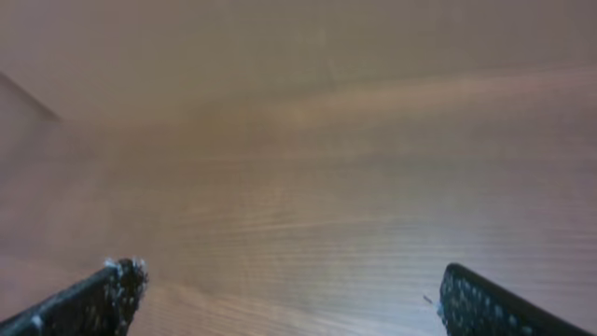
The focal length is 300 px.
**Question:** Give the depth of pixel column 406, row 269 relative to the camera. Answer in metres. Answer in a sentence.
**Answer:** The camera is separated from pixel column 406, row 269 by 0.338m.

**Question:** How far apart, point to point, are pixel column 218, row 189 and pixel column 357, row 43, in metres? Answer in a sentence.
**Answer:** Pixel column 357, row 43 lies at a distance from pixel column 218, row 189 of about 0.324m.

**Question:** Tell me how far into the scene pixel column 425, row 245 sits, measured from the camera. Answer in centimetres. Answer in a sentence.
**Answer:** Seen from the camera, pixel column 425, row 245 lies at a depth of 34.5cm.

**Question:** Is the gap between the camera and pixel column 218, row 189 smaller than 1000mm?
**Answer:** yes

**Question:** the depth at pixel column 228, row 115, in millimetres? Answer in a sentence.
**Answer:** From the viewpoint of this photo, pixel column 228, row 115 is 615mm away.

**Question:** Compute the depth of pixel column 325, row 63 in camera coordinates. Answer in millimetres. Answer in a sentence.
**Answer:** Pixel column 325, row 63 has a depth from the camera of 514mm.

